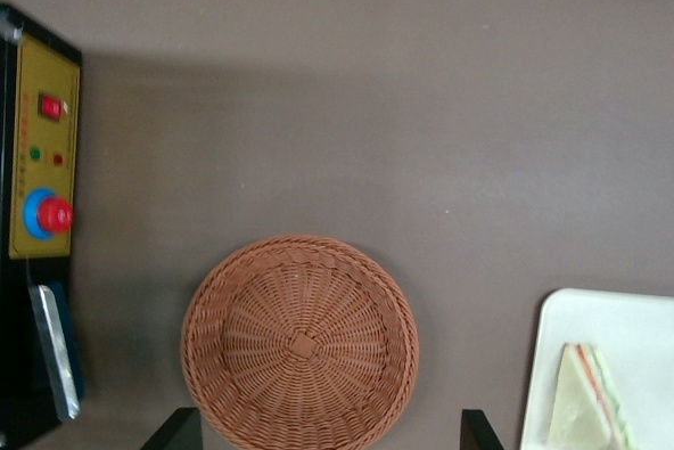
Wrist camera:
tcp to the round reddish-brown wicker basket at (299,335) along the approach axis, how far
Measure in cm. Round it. 41 centimetres
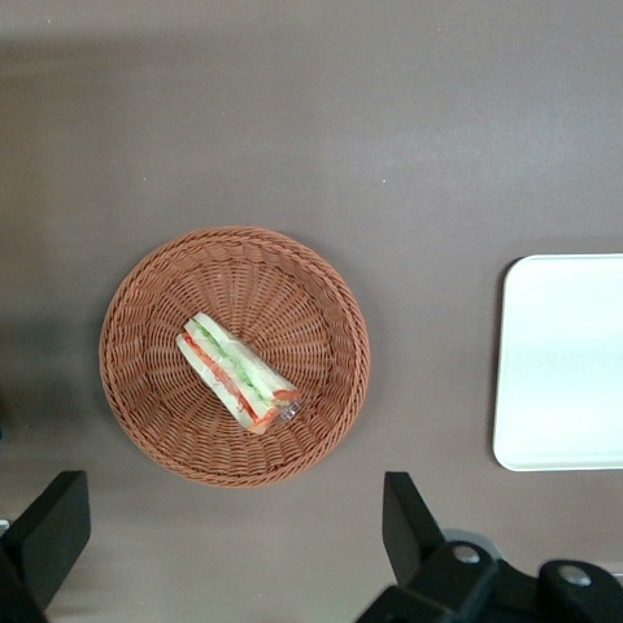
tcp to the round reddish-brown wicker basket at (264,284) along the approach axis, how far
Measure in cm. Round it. 41 centimetres
